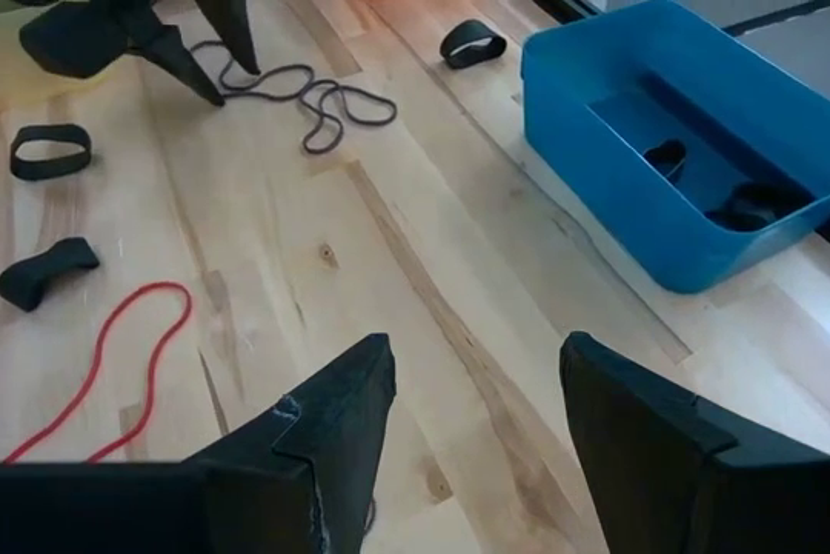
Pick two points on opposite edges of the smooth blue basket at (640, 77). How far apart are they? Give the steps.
Real size ≈ 13.9 cm
Opposite edges: (594, 213), (760, 57)
Size in the image = √((760 - 594)² + (213 - 57)²) = 228 px
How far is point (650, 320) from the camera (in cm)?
27.4
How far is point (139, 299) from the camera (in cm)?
28.4
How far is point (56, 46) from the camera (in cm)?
28.0
